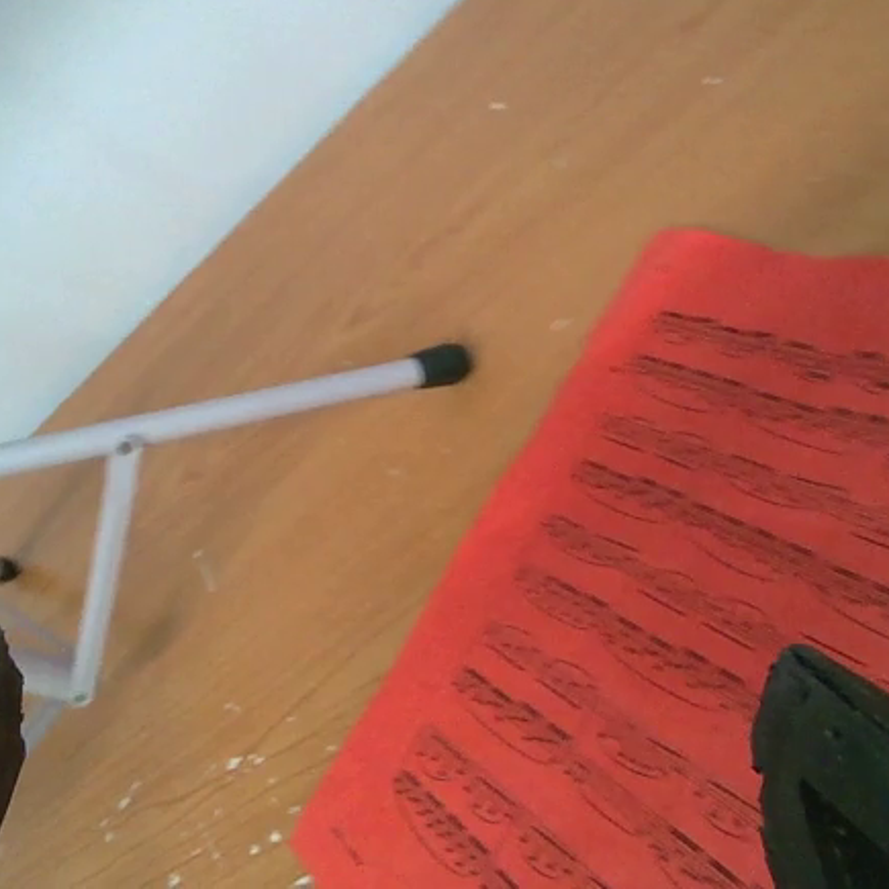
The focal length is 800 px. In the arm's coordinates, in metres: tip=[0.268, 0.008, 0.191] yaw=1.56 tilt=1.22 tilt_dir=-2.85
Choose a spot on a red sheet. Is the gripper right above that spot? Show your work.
Red sheet: pixel (751, 603)
Where the gripper would land: (828, 832)
Gap right in the picture ≈ -0.004 m
Gap up in the picture ≈ 0.063 m
Picture right, in the arm's axes = (cos(yaw), sin(yaw)) = (cos(1.56), sin(1.56)) = (0.011, 1.000)
Picture up, in the arm's axes = (-sin(yaw), cos(yaw)) = (-1.000, 0.011)
Move = gap right × picture right + gap up × picture up = -0.004 × (0.011, 1.000) + 0.063 × (-1.000, 0.011) = (-0.063, -0.003) m
Goal = tip + move = (0.268, 0.008) + (-0.063, -0.003) = (0.205, 0.005) m
Length of the move = √((-0.063)² + (-0.003)²) = 0.063 m
Lined up (within 0.02 m)? 0.063 ≥ 0.02, so no
